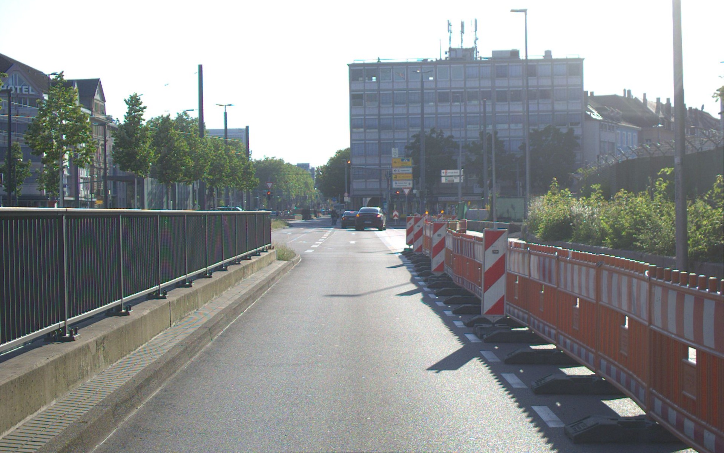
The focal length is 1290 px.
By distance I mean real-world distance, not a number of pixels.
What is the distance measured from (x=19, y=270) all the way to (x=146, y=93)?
41.6 m

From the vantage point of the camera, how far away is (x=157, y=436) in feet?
27.9

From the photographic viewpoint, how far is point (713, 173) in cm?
2917

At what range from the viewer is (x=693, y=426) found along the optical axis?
7.41m

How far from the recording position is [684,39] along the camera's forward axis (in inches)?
727

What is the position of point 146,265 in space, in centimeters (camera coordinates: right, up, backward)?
(-221, -44, -1341)

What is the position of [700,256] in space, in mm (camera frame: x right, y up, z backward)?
(4844, -485, -18388)

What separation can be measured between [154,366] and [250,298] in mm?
8575

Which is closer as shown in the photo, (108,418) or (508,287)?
(108,418)

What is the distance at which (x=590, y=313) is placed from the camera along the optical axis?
37.2 feet

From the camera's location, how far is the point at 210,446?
8.31m

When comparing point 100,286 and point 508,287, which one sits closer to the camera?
point 100,286

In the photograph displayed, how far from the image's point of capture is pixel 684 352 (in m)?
7.62

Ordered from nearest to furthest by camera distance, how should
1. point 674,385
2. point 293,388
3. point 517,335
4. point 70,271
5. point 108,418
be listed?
1. point 674,385
2. point 108,418
3. point 70,271
4. point 293,388
5. point 517,335

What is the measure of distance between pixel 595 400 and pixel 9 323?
4.63 meters

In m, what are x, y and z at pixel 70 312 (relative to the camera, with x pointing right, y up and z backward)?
(-2.20, -0.68, -9.86)

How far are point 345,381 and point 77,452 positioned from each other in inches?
169

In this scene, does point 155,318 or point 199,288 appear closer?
point 155,318

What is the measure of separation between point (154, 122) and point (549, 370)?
3866cm

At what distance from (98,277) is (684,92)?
10245 millimetres

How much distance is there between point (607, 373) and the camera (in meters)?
10.5

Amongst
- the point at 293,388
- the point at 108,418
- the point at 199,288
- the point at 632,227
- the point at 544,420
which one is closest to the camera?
the point at 108,418

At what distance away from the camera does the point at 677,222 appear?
22.4 m
